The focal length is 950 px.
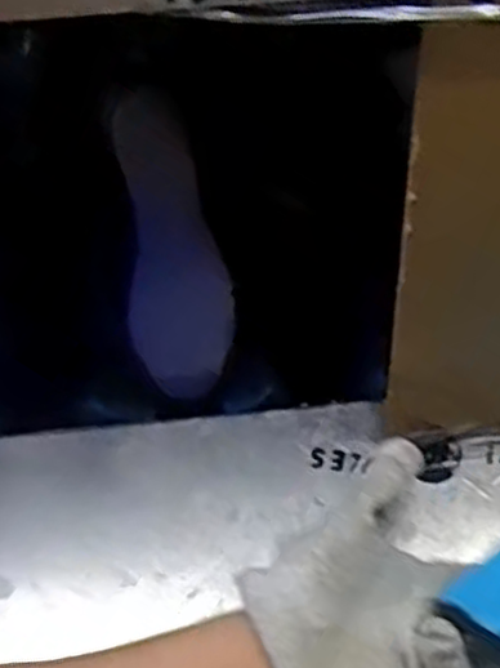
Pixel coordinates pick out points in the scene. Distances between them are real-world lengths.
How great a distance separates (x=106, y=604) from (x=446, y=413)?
0.731ft

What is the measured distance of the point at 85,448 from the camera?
585 mm

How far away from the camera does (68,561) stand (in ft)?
1.84

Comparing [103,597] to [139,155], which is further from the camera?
[139,155]

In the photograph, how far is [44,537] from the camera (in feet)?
1.86

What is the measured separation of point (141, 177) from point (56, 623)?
291 millimetres

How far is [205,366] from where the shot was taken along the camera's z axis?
0.66 meters

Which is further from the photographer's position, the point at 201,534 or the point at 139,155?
the point at 139,155

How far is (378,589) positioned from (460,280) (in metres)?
0.16

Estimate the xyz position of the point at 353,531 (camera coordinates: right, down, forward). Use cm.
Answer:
(5.2, 10.0, 47.2)

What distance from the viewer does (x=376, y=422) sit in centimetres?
58.5

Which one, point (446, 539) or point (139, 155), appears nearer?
point (446, 539)

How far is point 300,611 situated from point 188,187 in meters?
0.32

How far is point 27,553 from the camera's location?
563 mm

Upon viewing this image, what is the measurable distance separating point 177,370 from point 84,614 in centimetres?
17.7

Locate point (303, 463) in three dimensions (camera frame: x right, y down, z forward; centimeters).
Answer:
(3.3, 7.9, 57.3)

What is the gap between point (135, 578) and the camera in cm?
55.1

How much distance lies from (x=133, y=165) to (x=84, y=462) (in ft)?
0.67

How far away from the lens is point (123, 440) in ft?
1.92

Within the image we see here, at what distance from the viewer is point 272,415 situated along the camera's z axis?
59.0 cm

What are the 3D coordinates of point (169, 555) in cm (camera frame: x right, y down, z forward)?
(-4.6, 12.9, 55.6)
